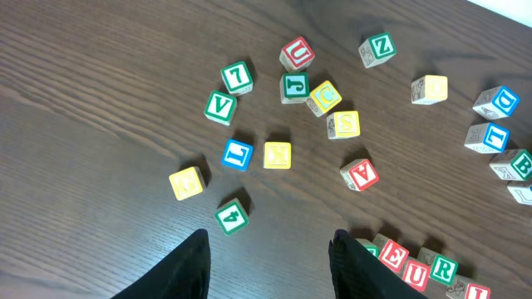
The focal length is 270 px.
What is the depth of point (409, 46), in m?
0.37
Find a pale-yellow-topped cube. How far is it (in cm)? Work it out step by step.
Pixel: (278, 149)
Opposite edges: (277, 142), (277, 169)
Span in the image = 169 - 142 = 27 px
Actual span ~ 3.1 cm
Distance = focal length * actual span / span in the image = 270 * 3.1 / 27 = 31.0 cm
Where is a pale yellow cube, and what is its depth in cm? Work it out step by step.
Pixel: (326, 98)
Opposite edges: (310, 108), (335, 89)
Span in the image = sqrt((335 - 310)**2 + (108 - 89)**2) = 31 px
Actual span ~ 3.8 cm
Distance = focal length * actual span / span in the image = 270 * 3.8 / 31 = 33.1 cm
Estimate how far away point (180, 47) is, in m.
0.34
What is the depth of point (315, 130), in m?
0.35
